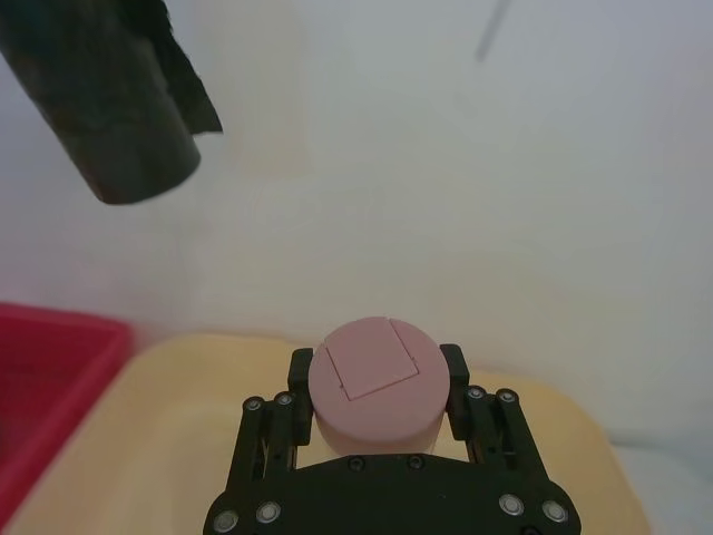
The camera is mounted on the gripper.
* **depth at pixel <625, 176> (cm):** 28
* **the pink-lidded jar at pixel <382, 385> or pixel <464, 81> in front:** pink-lidded jar at pixel <382, 385>
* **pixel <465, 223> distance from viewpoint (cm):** 31
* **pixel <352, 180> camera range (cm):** 29
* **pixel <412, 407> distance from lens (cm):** 14
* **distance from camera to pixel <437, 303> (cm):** 34
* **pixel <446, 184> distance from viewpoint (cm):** 29
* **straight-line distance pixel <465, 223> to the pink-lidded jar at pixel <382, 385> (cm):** 19
